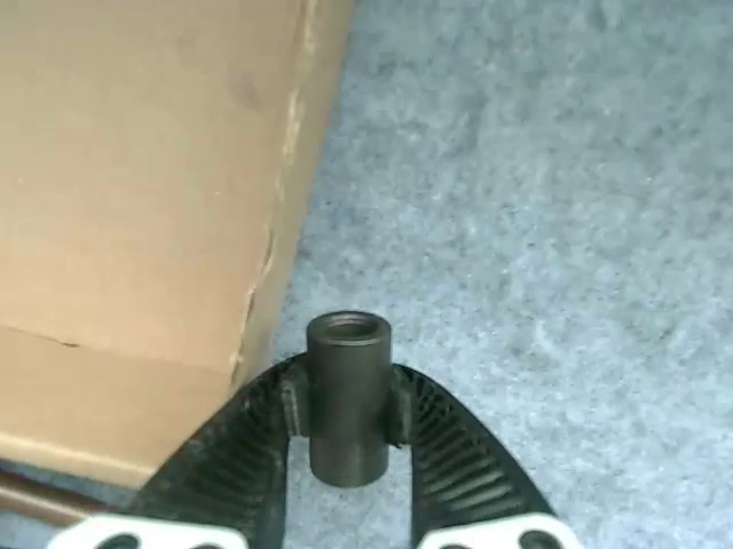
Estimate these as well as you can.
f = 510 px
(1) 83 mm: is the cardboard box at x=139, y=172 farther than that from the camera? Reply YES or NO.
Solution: YES
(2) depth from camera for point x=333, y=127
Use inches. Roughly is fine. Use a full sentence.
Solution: Point x=333, y=127 appears at a camera distance of 6 in.
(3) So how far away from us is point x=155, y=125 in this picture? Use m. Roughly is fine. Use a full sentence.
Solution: Seen from the camera, point x=155, y=125 lies at a depth of 0.14 m.
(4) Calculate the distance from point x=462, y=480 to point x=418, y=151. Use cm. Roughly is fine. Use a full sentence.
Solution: The distance separating point x=462, y=480 and point x=418, y=151 is roughly 9 cm.
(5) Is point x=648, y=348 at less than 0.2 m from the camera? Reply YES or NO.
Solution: YES
